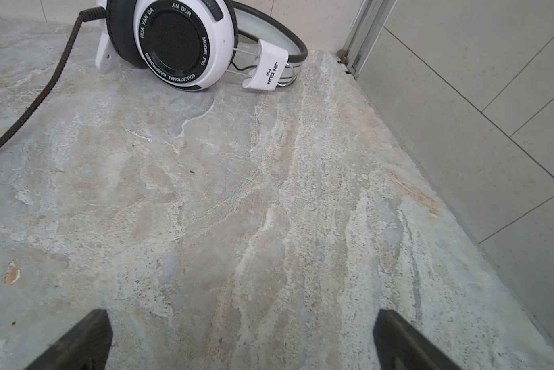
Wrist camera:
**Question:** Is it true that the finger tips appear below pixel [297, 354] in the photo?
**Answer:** no

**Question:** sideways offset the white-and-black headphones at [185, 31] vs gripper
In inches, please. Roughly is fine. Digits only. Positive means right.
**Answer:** -2

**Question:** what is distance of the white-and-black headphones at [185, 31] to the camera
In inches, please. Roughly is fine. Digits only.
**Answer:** 9

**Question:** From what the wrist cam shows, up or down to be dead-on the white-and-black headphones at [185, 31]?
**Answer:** up

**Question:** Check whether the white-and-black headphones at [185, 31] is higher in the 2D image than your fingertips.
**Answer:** yes

